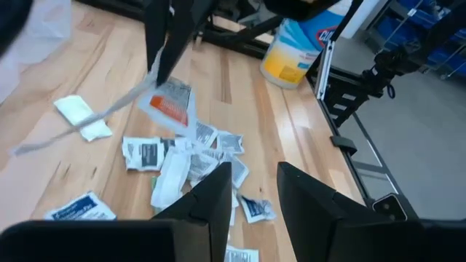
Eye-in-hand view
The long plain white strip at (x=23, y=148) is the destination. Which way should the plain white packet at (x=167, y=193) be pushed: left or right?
left

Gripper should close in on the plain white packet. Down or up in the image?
down

